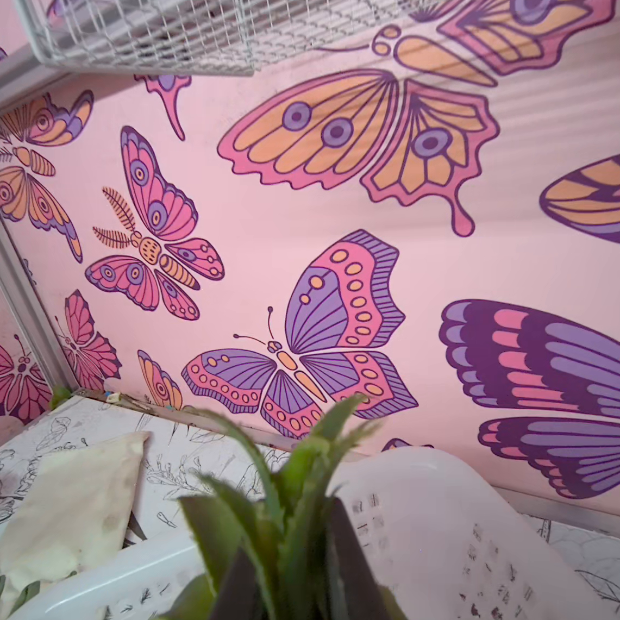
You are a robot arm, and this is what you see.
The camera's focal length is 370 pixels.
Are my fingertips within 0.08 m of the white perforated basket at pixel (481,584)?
nope
